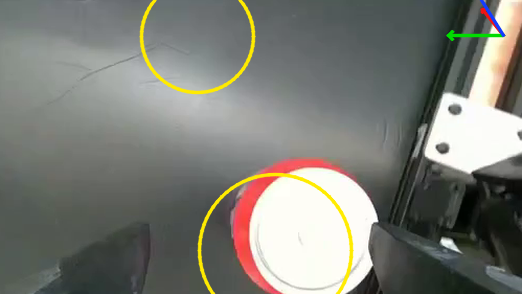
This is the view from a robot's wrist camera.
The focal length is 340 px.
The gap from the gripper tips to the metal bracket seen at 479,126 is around 220 millimetres.
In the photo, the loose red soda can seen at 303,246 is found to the right of the gripper.
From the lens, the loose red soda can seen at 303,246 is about 125 millimetres away.
